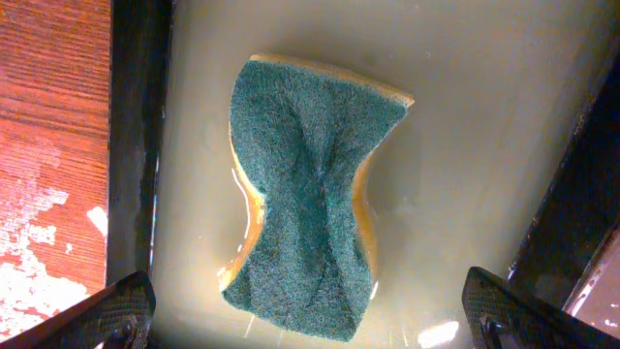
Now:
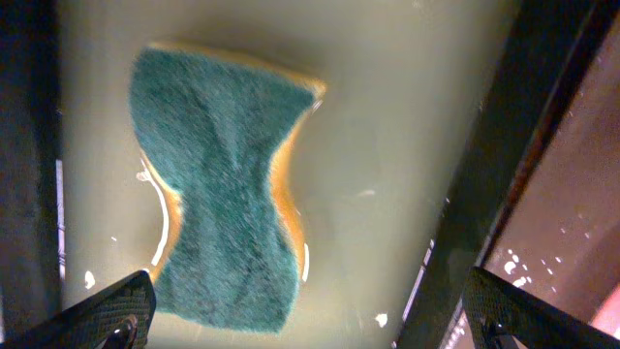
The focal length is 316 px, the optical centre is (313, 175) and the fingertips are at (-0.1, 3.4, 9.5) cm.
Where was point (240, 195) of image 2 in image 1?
[320, 201]
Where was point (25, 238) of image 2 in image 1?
[127, 229]
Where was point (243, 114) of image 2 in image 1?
[333, 124]
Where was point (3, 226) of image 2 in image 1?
[113, 216]
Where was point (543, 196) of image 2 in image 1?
out of view
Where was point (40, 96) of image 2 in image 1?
[151, 104]
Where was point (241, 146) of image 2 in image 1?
[327, 155]
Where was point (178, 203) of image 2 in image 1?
[262, 205]
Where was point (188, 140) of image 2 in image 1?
[280, 146]
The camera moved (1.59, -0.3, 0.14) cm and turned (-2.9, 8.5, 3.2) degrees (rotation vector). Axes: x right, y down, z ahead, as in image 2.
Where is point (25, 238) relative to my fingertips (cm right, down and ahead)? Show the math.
Match in image 1: (127, 229)
Lens distortion: small
With the camera's turn undone = (127, 229) rotated by (2.9, -8.5, -3.2) degrees = (63, 230)
Shift in x = 63 - 25 = 38 px
Pixels from centre = 63 - 313 = -250 px
Depth = (focal length * move right - pixels from centre * move ahead) / shift = (316 * 1.59 - (-250) * 0.14) / 38 = (502.44 - (-35)) / 38 = 537.44 / 38 = 14.1 cm
Right of the camera: about -13.0 cm
Down from the camera: about 2.9 cm
From the fingertips = (right, down, depth) - fingertips = (-13.0, 2.9, 14.1) - (-0.1, 3.4, 9.5) = (-12.9, -0.5, 4.6) cm
Between the fingers? no
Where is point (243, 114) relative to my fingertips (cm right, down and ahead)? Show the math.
Match in image 1: (333, 124)
Lens distortion: small
With the camera's turn undone = (333, 124) rotated by (2.9, -8.5, -3.2) degrees = (283, 108)
Shift in x = 283 - 243 = 40 px
Pixels from centre = 283 - 313 = -30 px
Depth = (focal length * move right - pixels from centre * move ahead) / shift = (316 * 1.59 - (-30) * 0.14) / 40 = (502.44 - (-4.2)) / 40 = 506.64 / 40 = 12.7 cm
Right of the camera = (x - centre x) * depth / focal length = (243 - 313) * 12.7 / 316 = -2.8 cm
Down from the camera = (y - centre y) * depth / focal length = (114 - 175) * 12.7 / 316 = -2.5 cm
From the fingertips = (right, down, depth) - fingertips = (-2.8, -2.5, 12.7) - (-0.1, 3.4, 9.5) = (-2.7, -5.9, 3.2) cm
Between the fingers? no
